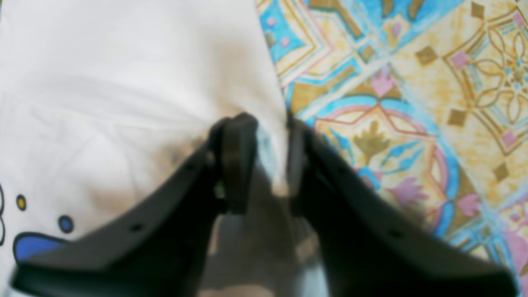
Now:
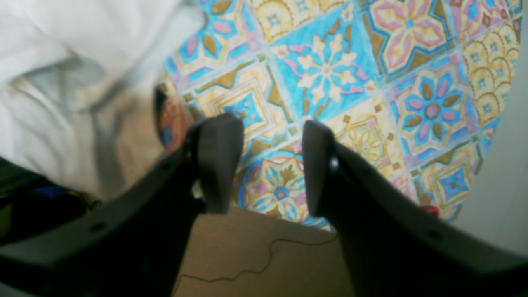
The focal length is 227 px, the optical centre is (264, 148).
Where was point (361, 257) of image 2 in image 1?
on the gripper
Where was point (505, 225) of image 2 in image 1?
out of view
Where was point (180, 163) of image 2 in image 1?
on the gripper
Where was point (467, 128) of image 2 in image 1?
out of view
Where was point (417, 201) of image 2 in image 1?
out of view
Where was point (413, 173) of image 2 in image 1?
out of view
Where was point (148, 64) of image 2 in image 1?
out of view
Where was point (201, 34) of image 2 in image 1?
out of view
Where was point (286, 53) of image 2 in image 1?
out of view
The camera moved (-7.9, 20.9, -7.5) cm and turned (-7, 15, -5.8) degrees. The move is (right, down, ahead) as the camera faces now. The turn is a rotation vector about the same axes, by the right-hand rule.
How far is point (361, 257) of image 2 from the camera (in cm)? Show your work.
In image 1: it moves with the camera, so can't triangulate
Estimated depth ≈ 7.3 cm
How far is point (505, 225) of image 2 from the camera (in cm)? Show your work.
In image 1: out of view, so can't triangulate
Estimated depth ≈ 28.2 cm
